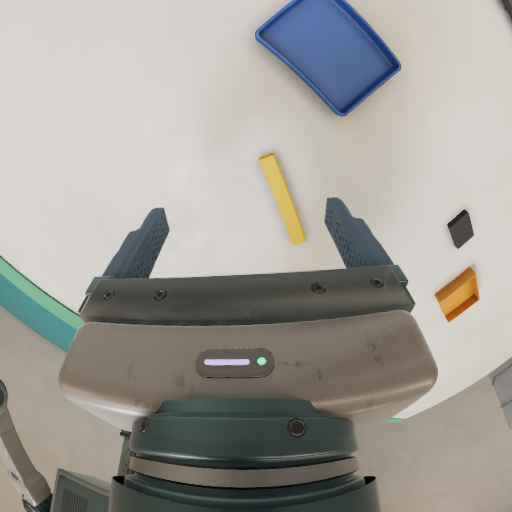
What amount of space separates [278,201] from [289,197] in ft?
0.04

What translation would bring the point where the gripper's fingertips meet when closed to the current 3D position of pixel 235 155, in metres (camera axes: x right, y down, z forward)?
(-0.011, -0.060, 0.039)

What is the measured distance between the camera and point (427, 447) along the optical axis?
7.783 ft

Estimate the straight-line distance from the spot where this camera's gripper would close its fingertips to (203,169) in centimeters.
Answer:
8.0

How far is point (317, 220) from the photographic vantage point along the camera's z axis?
0.24 m

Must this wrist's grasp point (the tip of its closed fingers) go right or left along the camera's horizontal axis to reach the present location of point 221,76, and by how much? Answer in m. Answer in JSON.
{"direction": "left", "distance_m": 0.021}

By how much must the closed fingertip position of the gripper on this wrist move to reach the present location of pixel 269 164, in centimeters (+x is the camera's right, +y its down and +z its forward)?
(1.9, -5.0, 3.7)

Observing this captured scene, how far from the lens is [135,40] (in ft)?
0.42

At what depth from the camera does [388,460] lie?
2720 mm

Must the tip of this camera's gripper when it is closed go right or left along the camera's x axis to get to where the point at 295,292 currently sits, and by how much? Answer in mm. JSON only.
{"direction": "right", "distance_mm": 19}

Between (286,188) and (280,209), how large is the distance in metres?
0.02

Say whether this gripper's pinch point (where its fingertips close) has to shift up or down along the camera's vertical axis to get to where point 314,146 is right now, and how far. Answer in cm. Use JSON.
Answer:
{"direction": "up", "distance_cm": 6.8}

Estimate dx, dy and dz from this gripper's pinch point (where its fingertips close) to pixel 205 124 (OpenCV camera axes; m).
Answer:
(-0.036, -0.084, 0.021)

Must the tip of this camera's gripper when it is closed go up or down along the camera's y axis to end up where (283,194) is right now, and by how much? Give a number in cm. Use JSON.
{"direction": "up", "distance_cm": 2.7}

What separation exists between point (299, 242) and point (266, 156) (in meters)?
0.10

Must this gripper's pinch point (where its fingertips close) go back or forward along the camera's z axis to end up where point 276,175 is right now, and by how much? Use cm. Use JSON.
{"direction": "forward", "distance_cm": 4.3}

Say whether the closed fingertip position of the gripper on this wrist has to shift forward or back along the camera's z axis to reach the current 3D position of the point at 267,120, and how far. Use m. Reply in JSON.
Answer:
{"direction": "forward", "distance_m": 0.020}

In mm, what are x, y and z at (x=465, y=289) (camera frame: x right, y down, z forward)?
(375, 60, 312)

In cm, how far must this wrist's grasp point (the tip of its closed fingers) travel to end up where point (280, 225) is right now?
9.0

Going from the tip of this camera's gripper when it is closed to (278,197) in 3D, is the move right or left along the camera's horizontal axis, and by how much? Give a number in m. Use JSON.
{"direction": "right", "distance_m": 0.028}
